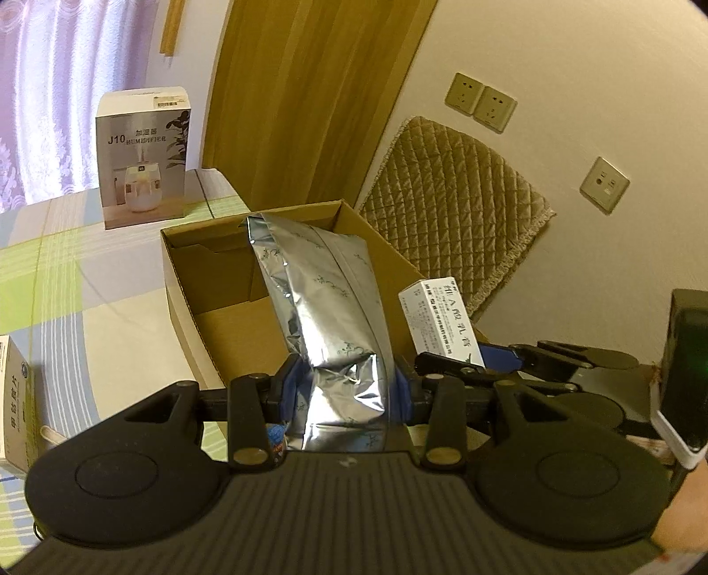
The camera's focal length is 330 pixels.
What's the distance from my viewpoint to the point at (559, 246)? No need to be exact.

around 61 cm

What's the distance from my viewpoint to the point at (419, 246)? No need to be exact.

around 79 cm

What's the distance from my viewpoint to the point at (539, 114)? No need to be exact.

around 56 cm

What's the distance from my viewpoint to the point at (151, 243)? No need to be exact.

around 41 cm

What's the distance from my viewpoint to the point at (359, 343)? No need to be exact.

around 12 cm

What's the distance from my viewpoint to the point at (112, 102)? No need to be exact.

around 31 cm

